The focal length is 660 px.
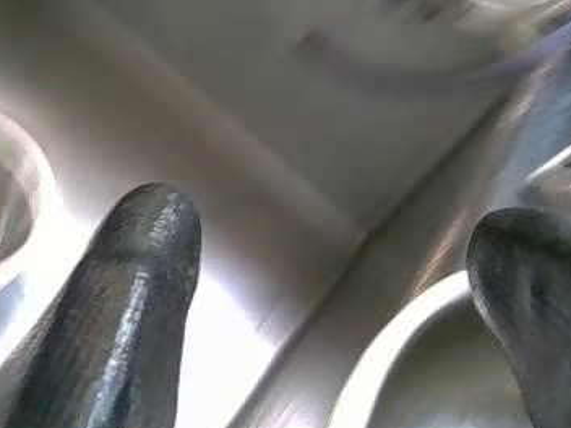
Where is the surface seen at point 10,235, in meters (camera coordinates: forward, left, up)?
(0.390, 0.167, -0.013)

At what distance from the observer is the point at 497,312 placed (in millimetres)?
98

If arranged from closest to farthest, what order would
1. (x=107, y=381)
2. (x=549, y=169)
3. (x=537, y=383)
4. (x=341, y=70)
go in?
(x=107, y=381)
(x=537, y=383)
(x=549, y=169)
(x=341, y=70)

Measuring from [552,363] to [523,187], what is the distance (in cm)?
21.6

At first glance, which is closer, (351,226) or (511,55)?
(511,55)

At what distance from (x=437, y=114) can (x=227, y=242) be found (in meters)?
0.181

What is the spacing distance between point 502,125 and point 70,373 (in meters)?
0.316

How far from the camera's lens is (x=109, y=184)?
19.43 inches

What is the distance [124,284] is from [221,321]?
397 mm

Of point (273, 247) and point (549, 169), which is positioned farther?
point (273, 247)

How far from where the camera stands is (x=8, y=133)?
0.409 m

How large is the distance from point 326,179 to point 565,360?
47.9 centimetres

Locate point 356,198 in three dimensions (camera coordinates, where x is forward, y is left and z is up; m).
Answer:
(0.549, -0.058, 0.014)

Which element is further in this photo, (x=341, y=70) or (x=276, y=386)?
(x=341, y=70)

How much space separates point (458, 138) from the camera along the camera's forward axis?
0.471 meters

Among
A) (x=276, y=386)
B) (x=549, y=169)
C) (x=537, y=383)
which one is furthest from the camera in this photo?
(x=276, y=386)

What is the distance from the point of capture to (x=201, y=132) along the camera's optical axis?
0.569 meters

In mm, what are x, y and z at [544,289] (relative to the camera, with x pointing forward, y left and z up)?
(84, -32, -9)

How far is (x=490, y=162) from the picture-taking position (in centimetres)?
29.8

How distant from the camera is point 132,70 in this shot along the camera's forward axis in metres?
0.578

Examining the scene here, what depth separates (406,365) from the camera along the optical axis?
0.149 metres

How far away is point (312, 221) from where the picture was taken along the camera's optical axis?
1.825 feet
